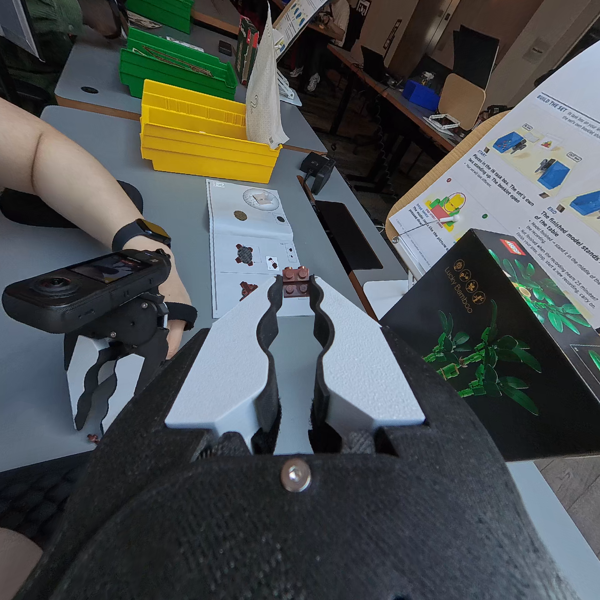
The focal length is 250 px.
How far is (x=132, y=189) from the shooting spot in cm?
48.4

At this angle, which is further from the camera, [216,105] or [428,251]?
[216,105]

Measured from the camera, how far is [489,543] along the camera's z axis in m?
0.042

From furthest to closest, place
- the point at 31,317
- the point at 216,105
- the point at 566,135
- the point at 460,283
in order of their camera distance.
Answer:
the point at 216,105, the point at 566,135, the point at 460,283, the point at 31,317

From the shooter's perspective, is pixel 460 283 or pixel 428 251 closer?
pixel 460 283

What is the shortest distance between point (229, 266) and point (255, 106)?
42.4 cm

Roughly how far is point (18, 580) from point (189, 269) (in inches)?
14.24

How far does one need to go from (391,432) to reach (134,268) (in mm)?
238

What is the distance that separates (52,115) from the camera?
1.808 ft

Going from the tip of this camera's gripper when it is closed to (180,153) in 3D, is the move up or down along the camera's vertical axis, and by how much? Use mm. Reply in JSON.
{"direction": "up", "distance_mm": 301}

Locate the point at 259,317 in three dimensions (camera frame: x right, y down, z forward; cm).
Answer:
(-1.6, 0.7, 10.1)

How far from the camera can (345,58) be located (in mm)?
2273

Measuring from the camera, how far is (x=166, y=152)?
530 millimetres

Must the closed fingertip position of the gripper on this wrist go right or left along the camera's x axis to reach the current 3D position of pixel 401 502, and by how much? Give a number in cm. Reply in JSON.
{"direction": "right", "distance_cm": 2.0}

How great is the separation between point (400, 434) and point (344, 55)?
129.74 inches

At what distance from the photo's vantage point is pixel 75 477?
235mm

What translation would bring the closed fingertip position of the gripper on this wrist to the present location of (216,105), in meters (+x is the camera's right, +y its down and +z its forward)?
(-0.216, -0.491, 0.499)

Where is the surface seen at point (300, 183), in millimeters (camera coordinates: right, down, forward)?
(0, -336, 726)

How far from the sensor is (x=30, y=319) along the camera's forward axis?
15.7cm

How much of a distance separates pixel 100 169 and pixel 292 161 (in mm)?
588

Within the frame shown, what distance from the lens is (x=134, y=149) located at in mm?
579

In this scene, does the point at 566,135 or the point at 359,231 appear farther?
the point at 359,231

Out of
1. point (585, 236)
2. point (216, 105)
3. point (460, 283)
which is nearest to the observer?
point (460, 283)

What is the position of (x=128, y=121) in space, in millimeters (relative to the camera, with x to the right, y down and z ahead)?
(-433, -452, 636)

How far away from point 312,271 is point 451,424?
474mm

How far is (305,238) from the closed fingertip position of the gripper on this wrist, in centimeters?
45.1

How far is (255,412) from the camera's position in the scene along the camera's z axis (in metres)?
0.070
